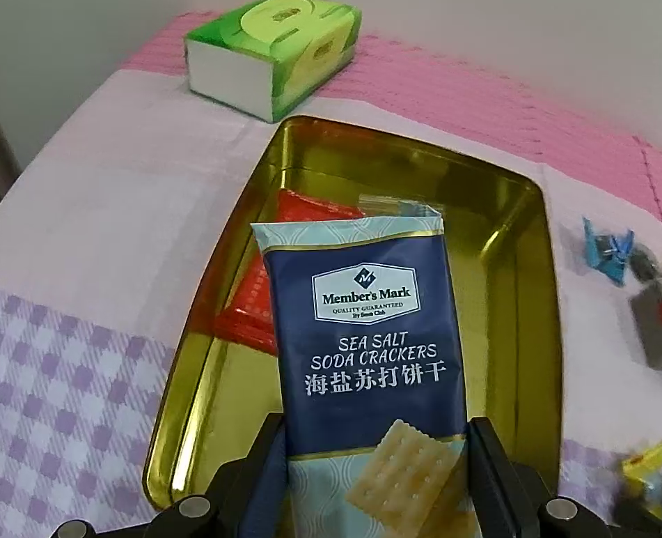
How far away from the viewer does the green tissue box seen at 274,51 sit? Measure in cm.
28.5 cm
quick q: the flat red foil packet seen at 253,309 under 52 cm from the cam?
Yes
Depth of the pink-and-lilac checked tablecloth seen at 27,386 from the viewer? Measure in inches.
7.7 in
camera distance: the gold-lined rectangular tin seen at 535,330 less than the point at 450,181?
Yes
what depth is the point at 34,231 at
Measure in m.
0.252 m
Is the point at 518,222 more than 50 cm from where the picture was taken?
No
